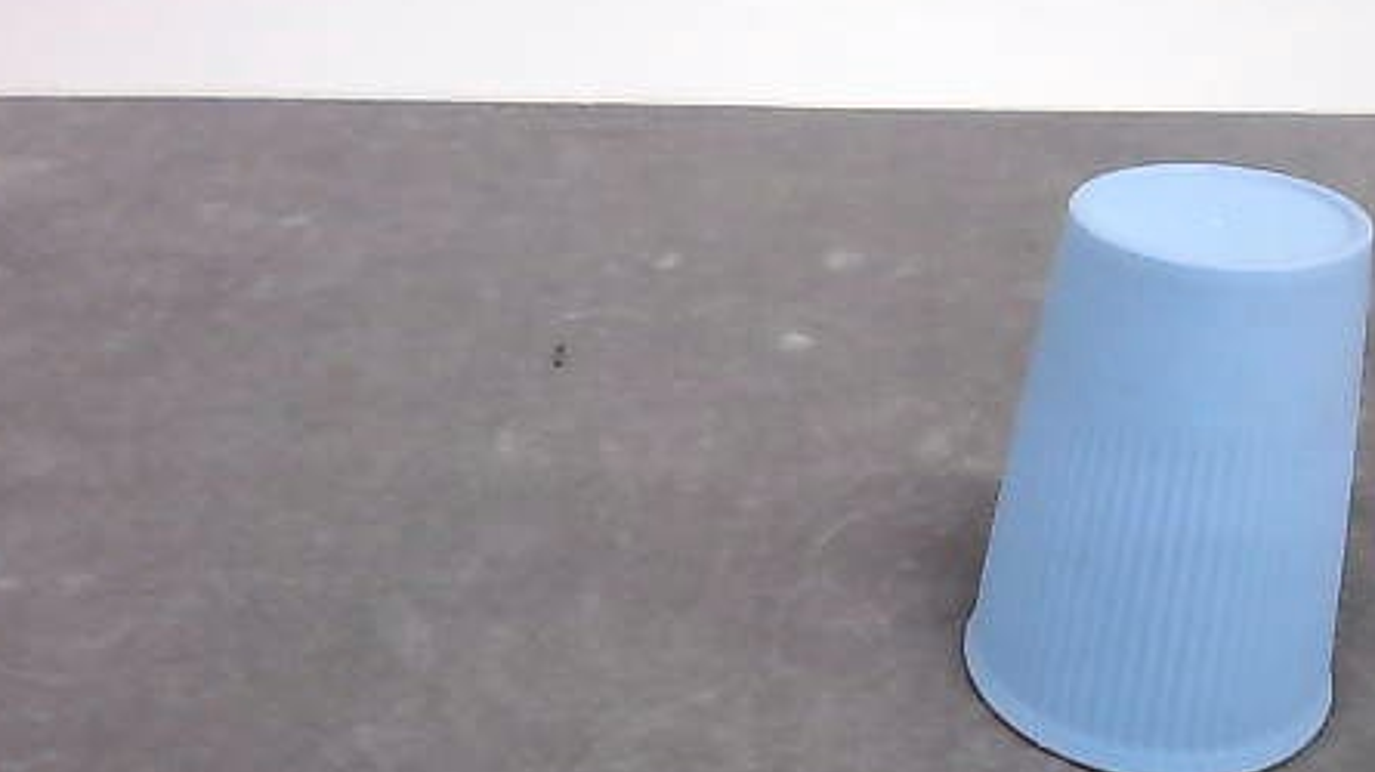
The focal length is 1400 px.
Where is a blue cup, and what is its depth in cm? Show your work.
Position in the image: (1150, 625)
Edges: (1010, 455), (1349, 488)
Size in pixels = √((1349 - 1010)² + (488 - 455)²) = 341 px
Actual size ≈ 6.8 cm
Distance = focal length · actual size / size in pixels = 1400 · 6.8 / 341 = 27.9 cm
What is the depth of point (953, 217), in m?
0.579
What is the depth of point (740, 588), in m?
0.352
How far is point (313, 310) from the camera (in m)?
0.481
